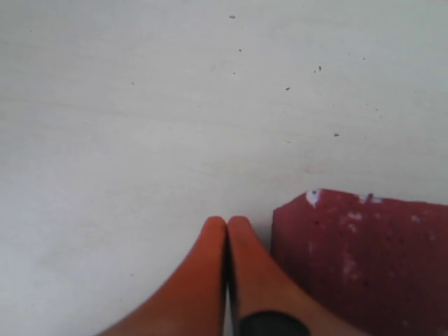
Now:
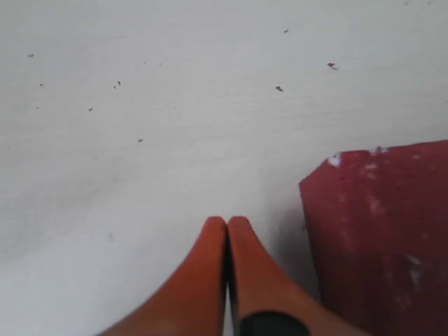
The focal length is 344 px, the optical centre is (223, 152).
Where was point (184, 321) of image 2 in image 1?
on the gripper
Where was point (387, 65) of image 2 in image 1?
out of view
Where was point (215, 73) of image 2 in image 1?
[429, 84]
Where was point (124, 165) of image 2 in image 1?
[320, 158]
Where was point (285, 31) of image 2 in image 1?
out of view
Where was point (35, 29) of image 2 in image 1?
out of view
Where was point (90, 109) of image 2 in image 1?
[291, 88]
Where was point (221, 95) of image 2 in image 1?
[433, 109]
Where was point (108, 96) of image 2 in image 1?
[312, 79]
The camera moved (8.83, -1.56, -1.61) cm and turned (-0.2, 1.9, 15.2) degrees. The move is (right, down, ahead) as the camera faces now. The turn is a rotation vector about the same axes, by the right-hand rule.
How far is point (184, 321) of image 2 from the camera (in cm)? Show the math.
In image 1: it moves with the camera, so can't triangulate
Estimated depth ~ 6.2 cm
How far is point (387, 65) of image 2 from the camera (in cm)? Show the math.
In image 1: out of view, so can't triangulate
Estimated depth ~ 20.0 cm
